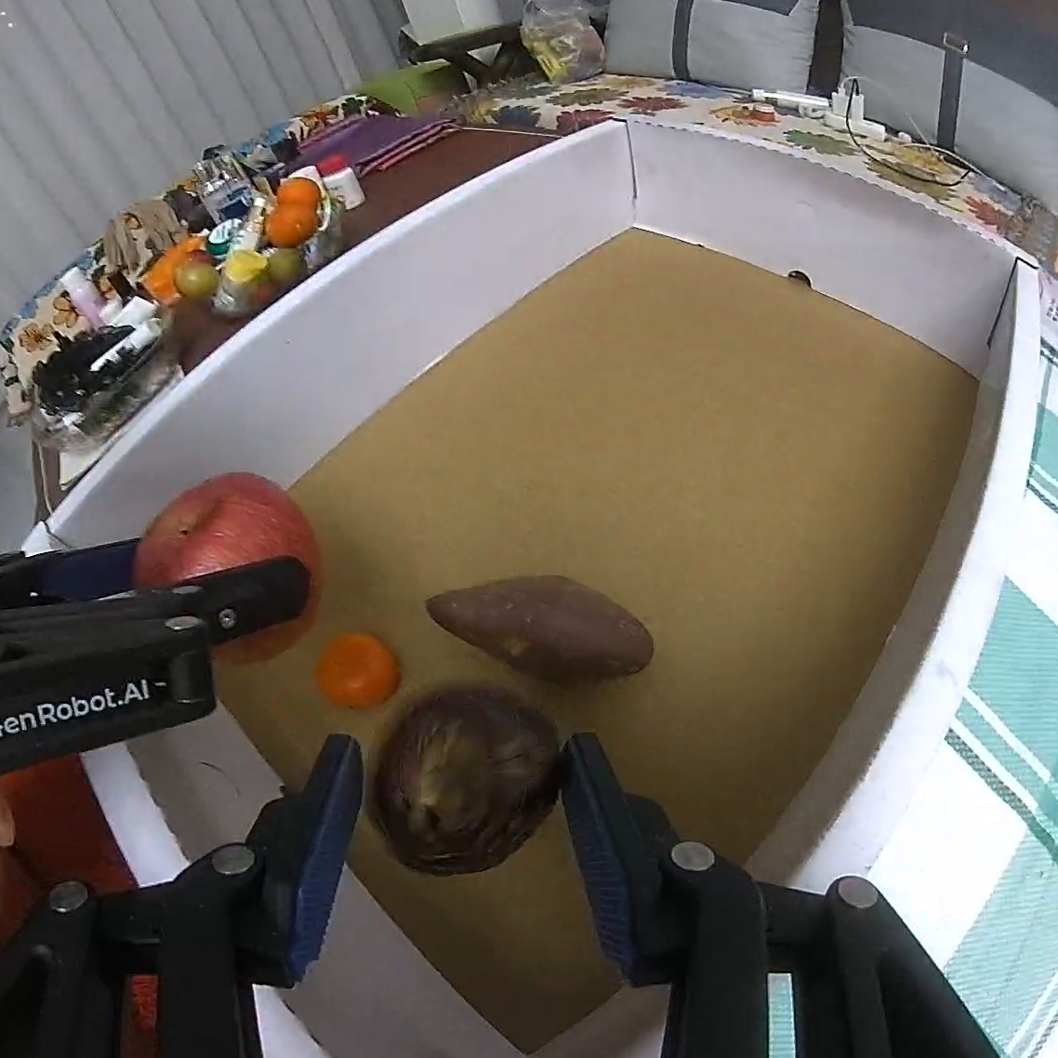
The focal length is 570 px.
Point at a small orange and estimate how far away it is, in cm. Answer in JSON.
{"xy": [359, 668], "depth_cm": 23.1}
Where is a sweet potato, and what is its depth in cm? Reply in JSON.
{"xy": [543, 627], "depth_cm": 20.7}
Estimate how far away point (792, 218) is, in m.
0.27
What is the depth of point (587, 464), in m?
0.28
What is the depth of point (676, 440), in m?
0.27
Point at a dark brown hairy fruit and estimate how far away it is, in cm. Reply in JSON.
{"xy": [469, 792], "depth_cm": 11.1}
